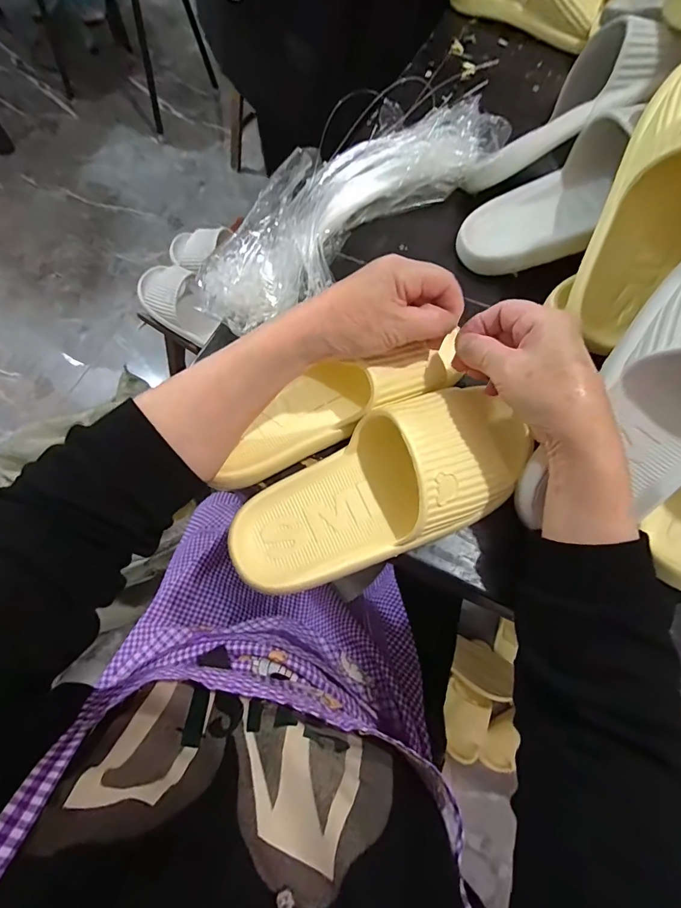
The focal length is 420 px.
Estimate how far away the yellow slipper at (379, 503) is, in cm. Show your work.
Edges: (227, 548), (527, 427)
Real span parallel to the image plane ≈ 24.2 cm
Span in pixels = √((527 − 227)² + (548 − 427)²) = 323 px
Depth = focal length × real span / span in pixels = 420 × 24.2 / 323 = 31.5 cm
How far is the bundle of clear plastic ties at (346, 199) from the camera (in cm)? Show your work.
Edges: (202, 306), (478, 98)
Real span parallel to the image plane ≈ 35.2 cm
Span in pixels = √((478 − 202)² + (306 − 98)²) = 346 px
Depth = focal length × real span / span in pixels = 420 × 35.2 / 346 = 42.7 cm
